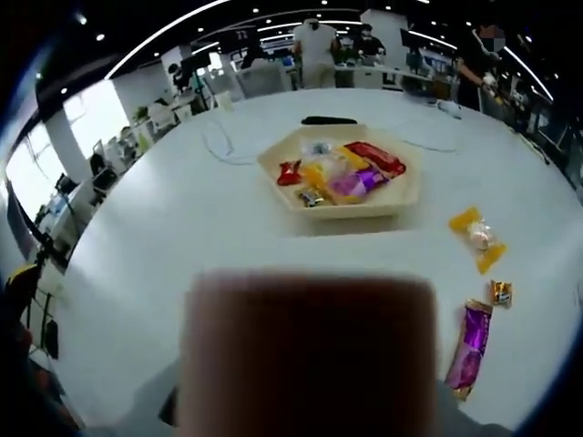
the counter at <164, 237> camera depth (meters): 0.22
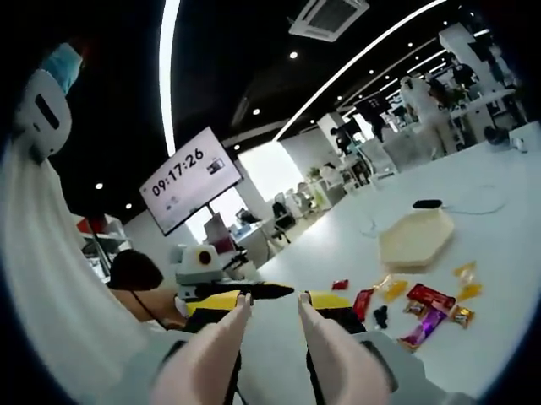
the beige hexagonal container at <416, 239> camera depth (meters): 0.34
